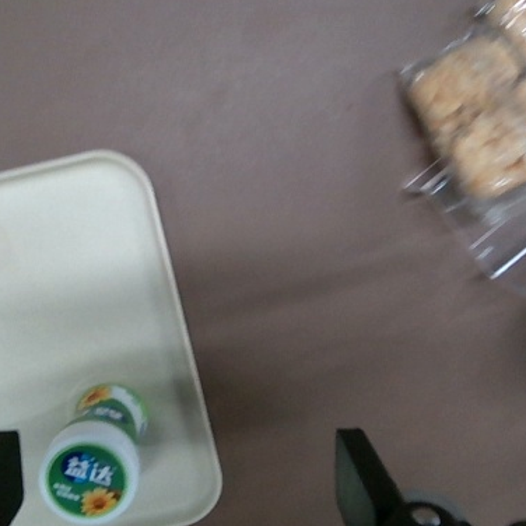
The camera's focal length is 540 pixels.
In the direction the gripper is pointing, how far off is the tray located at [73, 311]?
21.2 cm
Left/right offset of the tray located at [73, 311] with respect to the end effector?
left: 9.0 cm
